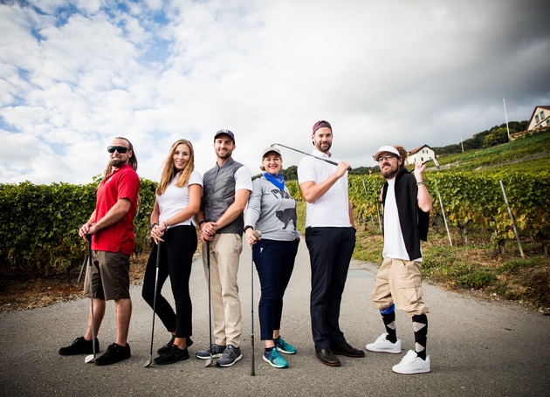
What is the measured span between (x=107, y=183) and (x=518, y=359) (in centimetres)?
465

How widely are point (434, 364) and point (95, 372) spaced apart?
3.31 m

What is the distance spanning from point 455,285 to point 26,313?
735 centimetres

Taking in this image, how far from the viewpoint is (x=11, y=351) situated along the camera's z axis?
10.9 ft

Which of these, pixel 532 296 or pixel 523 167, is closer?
pixel 532 296

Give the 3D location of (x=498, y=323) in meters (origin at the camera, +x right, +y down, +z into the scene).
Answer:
(2.97, 1.66, 3.90)

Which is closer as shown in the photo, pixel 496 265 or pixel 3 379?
pixel 3 379

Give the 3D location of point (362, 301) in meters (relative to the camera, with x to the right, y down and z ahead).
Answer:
(1.48, 1.74, 4.97)

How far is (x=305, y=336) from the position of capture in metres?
3.66

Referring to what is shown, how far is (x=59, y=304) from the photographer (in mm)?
5012

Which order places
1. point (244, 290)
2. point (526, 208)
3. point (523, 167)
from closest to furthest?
1. point (244, 290)
2. point (526, 208)
3. point (523, 167)

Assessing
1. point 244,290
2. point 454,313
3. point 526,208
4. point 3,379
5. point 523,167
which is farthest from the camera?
point 523,167

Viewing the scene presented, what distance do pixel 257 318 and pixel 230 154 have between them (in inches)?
100

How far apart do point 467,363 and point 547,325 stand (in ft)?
6.25

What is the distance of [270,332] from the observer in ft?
9.89

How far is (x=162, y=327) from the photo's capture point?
402 centimetres

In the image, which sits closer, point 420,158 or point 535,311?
point 420,158

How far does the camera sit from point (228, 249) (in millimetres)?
3109

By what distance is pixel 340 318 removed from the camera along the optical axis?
423cm

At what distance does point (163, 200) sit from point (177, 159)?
0.49 m

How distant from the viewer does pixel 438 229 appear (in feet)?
35.7

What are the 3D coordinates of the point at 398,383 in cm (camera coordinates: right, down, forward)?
(108, 161, 256)

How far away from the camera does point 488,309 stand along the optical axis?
4.45 m
